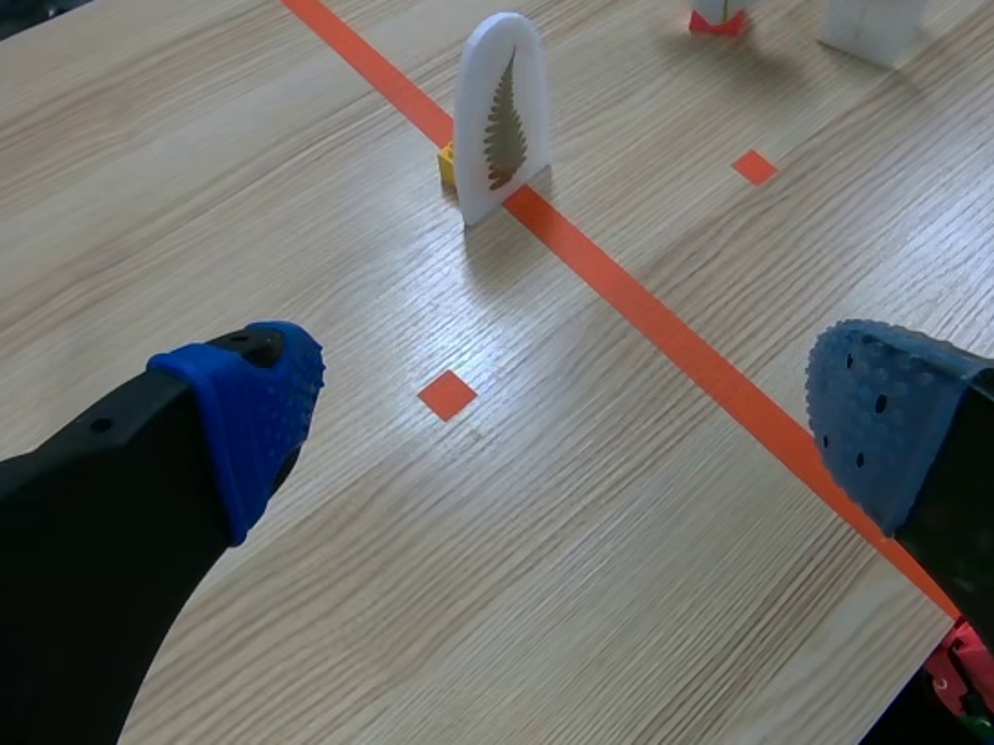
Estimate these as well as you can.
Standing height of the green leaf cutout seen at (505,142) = 7.0 centimeters
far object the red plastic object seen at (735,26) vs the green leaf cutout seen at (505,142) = the red plastic object
